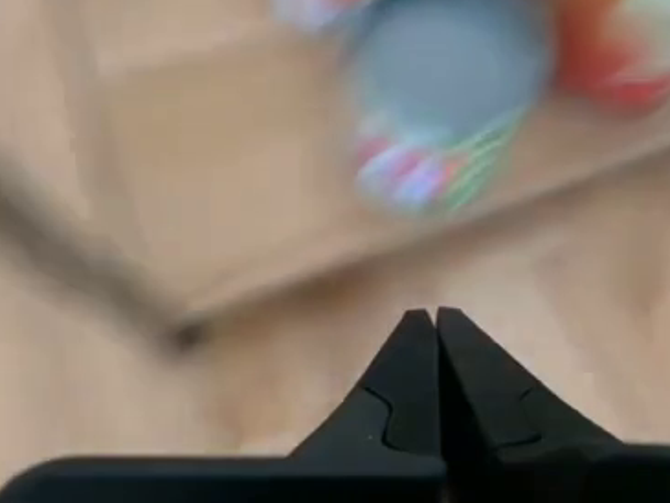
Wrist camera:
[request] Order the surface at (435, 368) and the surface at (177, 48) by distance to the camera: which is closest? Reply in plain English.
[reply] The surface at (435, 368) is closer.
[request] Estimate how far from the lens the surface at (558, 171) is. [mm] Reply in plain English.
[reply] About 235 millimetres.
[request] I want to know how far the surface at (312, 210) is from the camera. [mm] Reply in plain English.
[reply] Its depth is about 232 millimetres.
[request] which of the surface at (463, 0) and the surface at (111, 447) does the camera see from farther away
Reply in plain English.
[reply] The surface at (111, 447) sits farther back.
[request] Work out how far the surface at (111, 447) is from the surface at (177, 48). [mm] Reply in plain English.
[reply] I'd say 168 millimetres.
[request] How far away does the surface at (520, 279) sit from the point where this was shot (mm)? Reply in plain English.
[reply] 264 millimetres, roughly.
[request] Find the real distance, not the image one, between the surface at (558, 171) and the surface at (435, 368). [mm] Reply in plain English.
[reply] Roughly 177 millimetres in a straight line.
